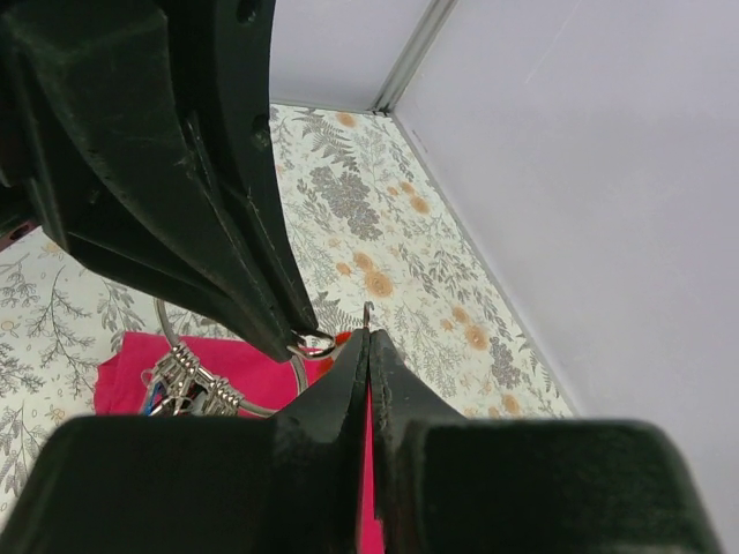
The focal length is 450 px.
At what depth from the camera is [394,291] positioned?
0.653 meters

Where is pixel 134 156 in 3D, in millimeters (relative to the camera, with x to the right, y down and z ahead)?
(-46, -24, 87)

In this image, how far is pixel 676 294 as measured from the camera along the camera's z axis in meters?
0.590

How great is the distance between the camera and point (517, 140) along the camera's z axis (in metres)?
0.739

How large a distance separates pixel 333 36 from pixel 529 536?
871mm

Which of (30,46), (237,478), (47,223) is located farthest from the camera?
(47,223)

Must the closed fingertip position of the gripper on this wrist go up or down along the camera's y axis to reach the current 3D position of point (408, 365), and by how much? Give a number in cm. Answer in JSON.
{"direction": "down", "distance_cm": 9.0}

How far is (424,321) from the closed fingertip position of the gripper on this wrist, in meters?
0.506

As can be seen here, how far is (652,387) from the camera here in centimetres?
62.9

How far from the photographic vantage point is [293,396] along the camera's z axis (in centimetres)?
47.5

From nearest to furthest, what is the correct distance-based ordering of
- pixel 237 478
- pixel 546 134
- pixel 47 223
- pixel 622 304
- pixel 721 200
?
pixel 237 478 → pixel 47 223 → pixel 721 200 → pixel 622 304 → pixel 546 134

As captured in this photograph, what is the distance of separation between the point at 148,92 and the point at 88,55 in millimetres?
14

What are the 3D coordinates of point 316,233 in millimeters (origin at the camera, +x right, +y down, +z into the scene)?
(-80, -69, 641)

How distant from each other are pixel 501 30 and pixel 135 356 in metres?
0.719

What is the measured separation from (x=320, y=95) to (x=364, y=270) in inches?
16.36

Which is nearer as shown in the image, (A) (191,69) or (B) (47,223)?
(A) (191,69)

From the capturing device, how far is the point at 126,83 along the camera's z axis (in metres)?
0.076

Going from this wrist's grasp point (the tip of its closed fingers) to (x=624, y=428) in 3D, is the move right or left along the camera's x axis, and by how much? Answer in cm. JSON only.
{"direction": "right", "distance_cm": 2.0}

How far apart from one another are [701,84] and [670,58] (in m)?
0.052

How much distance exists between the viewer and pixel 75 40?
0.218ft

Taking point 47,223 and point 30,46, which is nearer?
point 30,46

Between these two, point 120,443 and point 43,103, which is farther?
point 43,103

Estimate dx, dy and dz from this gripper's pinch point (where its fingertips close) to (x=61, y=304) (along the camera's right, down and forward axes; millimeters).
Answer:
(-299, 2, 280)

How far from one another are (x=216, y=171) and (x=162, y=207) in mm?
20

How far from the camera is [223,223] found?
119 millimetres

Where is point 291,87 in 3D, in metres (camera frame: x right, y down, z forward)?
(-0.150, -0.356, 0.821)

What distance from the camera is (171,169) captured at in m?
0.097
